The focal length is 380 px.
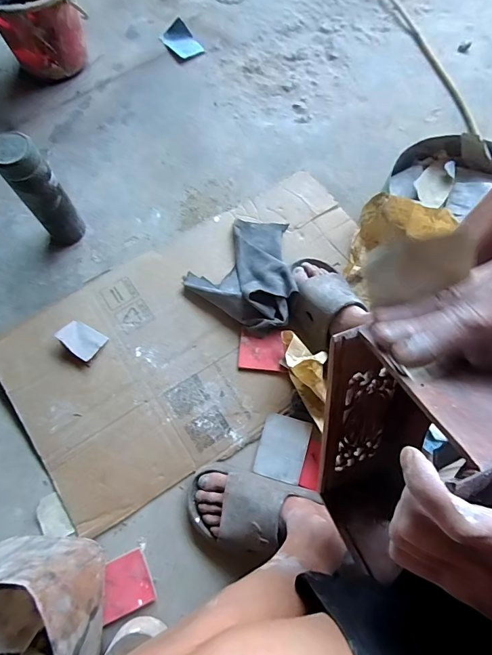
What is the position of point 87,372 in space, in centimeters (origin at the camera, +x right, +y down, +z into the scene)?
(-26.7, 7.6, 63.6)

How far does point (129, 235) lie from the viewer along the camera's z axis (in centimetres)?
75.3

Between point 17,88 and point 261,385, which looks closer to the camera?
point 261,385

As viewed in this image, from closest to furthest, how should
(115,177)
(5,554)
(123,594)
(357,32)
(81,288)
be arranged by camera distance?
(5,554) → (123,594) → (81,288) → (115,177) → (357,32)

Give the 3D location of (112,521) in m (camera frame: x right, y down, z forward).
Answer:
(-0.206, 0.299, 0.577)

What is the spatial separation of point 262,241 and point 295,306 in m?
0.15

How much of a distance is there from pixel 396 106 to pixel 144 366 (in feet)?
2.58

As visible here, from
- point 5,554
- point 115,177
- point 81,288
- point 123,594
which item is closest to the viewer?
point 5,554

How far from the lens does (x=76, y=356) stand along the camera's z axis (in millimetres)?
633

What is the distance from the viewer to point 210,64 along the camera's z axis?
916 mm

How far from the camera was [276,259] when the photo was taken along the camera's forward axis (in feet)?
2.29

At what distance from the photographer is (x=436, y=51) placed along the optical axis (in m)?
0.93

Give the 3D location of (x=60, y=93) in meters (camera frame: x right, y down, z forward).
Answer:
(-0.420, -0.528, 0.875)

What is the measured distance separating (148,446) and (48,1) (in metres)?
0.85

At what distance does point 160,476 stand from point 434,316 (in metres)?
0.49

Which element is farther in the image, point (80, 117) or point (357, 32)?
point (357, 32)

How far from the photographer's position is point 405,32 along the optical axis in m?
0.96

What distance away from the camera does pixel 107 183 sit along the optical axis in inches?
31.43

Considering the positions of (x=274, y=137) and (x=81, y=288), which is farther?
(x=274, y=137)

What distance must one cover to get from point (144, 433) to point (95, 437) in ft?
0.26

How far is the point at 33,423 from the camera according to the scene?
0.61 m

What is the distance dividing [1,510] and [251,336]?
479mm

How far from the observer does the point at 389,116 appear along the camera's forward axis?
864 mm
